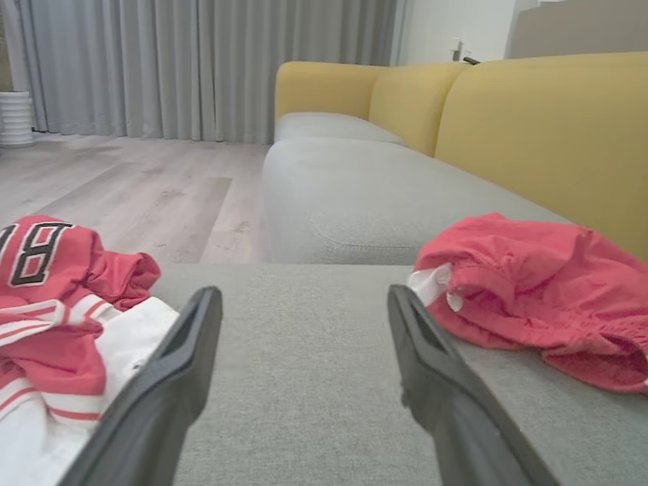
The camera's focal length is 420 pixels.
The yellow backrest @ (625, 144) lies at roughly 806 millimeters from the camera.
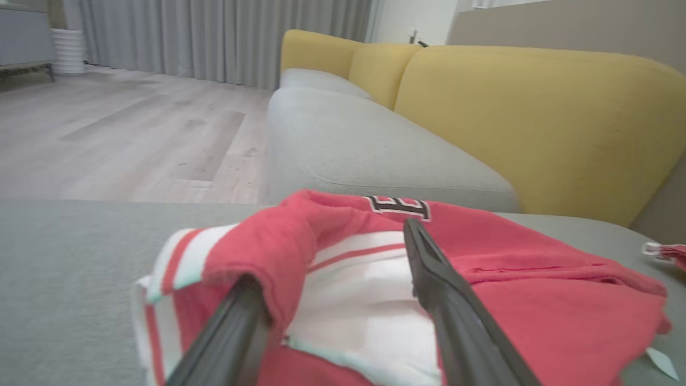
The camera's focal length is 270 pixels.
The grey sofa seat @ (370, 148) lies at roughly 624 millimeters from the camera.
